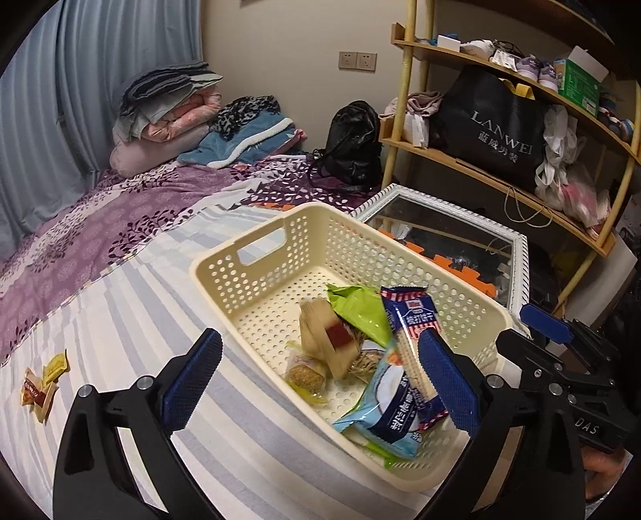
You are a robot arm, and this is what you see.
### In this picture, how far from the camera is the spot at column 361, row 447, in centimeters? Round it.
The depth is 18 cm.

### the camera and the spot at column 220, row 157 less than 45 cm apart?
no

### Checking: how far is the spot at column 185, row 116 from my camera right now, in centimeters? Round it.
Roughly 96 cm from the viewpoint.

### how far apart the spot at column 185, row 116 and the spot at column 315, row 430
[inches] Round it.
Estimated: 54 in.

